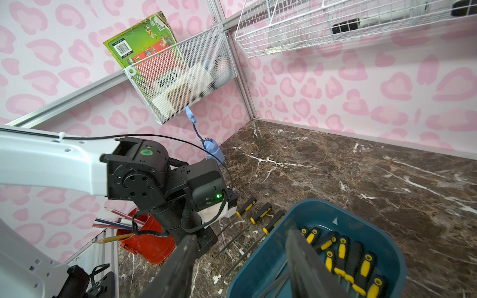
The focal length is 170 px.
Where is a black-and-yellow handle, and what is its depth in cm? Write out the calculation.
Position in the image: (265, 208)
Edges: (251, 222), (270, 204)
Size in the image = √((270 − 251)² + (222 − 204)²) = 26 px
Real size ≈ 6.2 cm
Depth = focal length × real size / size in the image = 170 × 6.2 / 26 = 40.5 cm
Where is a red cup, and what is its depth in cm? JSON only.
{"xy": [154, 247], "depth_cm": 41.1}
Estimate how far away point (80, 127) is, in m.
0.52
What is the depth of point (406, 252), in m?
0.27
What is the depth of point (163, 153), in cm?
25.9
